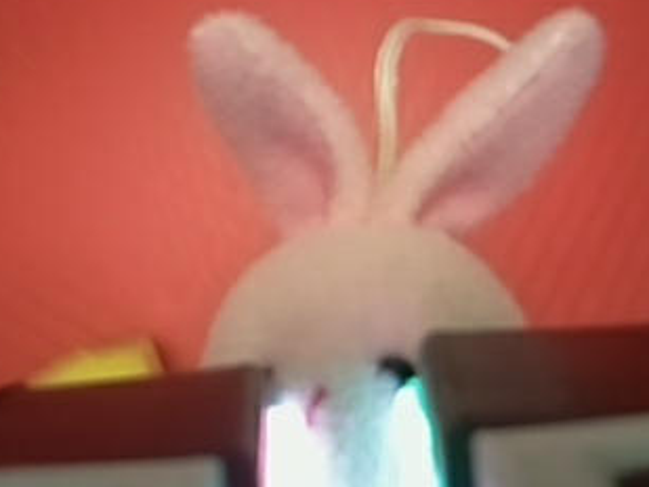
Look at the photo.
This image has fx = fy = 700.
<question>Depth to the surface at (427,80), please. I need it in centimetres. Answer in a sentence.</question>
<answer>The estimated depth of the surface at (427,80) from the camera is 21.9 centimetres.</answer>
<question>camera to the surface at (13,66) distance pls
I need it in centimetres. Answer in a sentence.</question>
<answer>In this image, the depth of the surface at (13,66) is roughly 22.3 centimetres.</answer>
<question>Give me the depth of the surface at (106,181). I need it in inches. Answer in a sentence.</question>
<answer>The camera is separated from the surface at (106,181) by 8.7 inches.</answer>
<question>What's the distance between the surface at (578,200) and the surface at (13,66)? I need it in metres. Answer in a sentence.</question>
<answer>The direct distance between the surface at (578,200) and the surface at (13,66) works out to 0.188 metres.</answer>
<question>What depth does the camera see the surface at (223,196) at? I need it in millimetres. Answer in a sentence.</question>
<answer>The camera is separated from the surface at (223,196) by 221 millimetres.</answer>
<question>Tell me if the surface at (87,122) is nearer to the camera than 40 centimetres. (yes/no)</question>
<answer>Yes.</answer>
